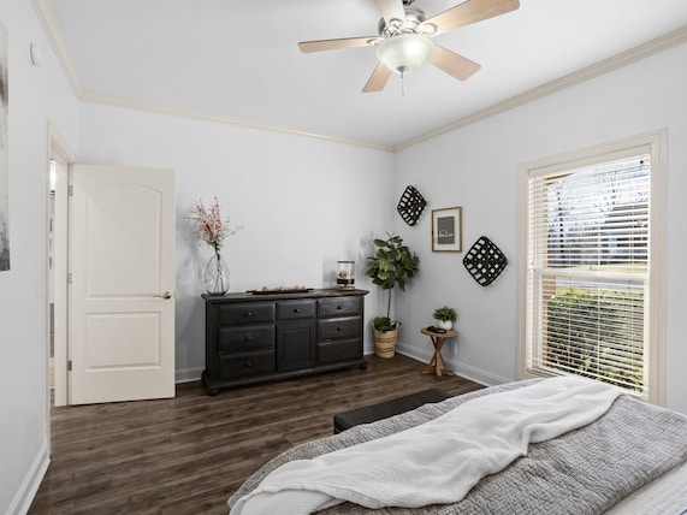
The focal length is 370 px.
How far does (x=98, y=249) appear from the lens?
3.24 meters

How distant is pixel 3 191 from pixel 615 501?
8.27ft

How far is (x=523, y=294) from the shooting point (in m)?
3.38

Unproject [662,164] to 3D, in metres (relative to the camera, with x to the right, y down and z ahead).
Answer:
(2.13, -0.62, 2.49)

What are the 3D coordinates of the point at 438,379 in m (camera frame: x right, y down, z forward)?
(0.99, 1.27, 3.88)

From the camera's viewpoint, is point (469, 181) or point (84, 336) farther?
point (469, 181)

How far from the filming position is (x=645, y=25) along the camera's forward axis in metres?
2.34

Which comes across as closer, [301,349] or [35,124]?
[35,124]

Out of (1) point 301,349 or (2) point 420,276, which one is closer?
(1) point 301,349

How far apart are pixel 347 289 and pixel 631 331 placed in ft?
8.66

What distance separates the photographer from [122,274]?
3295 millimetres

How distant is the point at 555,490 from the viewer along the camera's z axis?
43.6 inches

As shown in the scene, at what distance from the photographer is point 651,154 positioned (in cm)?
255

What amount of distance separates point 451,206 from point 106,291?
3.50 meters

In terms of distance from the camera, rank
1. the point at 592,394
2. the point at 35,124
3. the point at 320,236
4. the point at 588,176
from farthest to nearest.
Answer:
1. the point at 320,236
2. the point at 588,176
3. the point at 35,124
4. the point at 592,394

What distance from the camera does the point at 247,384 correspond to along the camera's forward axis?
3.61 metres

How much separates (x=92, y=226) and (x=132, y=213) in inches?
13.2

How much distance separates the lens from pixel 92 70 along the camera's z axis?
2.94m

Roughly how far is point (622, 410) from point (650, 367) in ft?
4.32

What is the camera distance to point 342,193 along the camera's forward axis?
471cm

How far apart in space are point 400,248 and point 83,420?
3.50 m

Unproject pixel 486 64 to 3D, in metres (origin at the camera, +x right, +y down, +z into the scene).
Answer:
(1.08, -1.46, 2.82)

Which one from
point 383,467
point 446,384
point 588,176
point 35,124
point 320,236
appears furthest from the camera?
point 320,236
